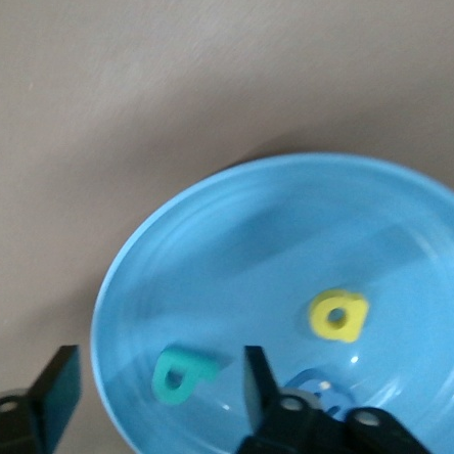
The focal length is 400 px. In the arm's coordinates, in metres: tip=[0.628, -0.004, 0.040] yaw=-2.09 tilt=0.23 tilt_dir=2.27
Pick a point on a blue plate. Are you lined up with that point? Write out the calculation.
Blue plate: pixel (220, 274)
Spot straight below the gripper: (171, 312)
Gap right in the picture ≈ 0.024 m
Gap up in the picture ≈ 0.021 m
Picture right, in the arm's axes = (cos(yaw), sin(yaw)) = (cos(-2.09), sin(-2.09)) = (-0.496, -0.868)
Picture up, in the arm's axes = (-sin(yaw), cos(yaw)) = (0.868, -0.496)
Move = gap right * picture right + gap up * picture up = 0.024 * (-0.496, -0.868) + 0.021 * (0.868, -0.496) = (0.006, -0.031) m
Target = tip + move = (0.628, -0.004) + (0.006, -0.031) = (0.634, -0.035) m
Length of the move = sqrt(0.006^2 + (-0.031)^2) = 0.032 m
Lined up (within 0.02 m)? 0.032 >= 0.02, so no
